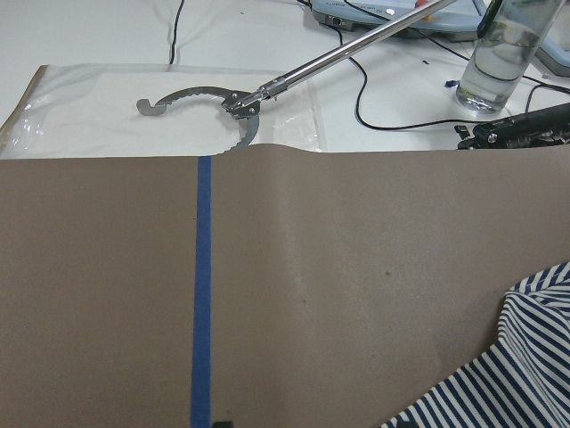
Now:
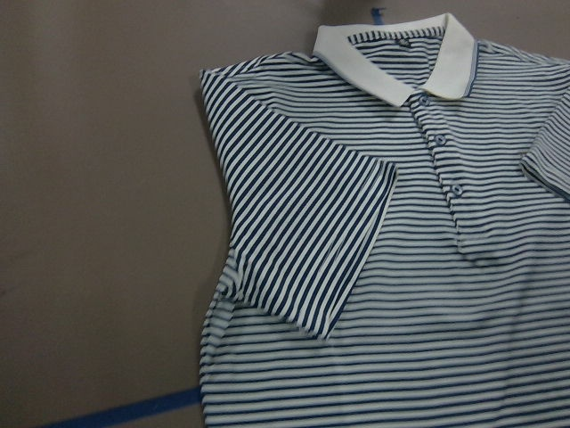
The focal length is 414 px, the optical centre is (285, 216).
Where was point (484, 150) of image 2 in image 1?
out of view
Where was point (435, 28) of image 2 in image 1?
out of view
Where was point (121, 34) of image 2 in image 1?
[381, 217]
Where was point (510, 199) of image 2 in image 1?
out of view
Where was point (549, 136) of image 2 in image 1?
out of view
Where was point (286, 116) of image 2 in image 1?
out of view
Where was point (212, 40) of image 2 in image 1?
[494, 230]
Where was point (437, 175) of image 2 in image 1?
out of view
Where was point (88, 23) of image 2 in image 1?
[339, 200]
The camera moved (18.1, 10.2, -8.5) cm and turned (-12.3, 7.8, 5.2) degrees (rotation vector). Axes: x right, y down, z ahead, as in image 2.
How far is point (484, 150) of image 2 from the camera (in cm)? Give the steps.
Same point in image 1: out of view, so can't triangulate
Depth ~ 38.7 cm
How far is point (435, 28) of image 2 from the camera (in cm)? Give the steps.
Same point in image 1: out of view, so can't triangulate
Depth ~ 43.9 cm
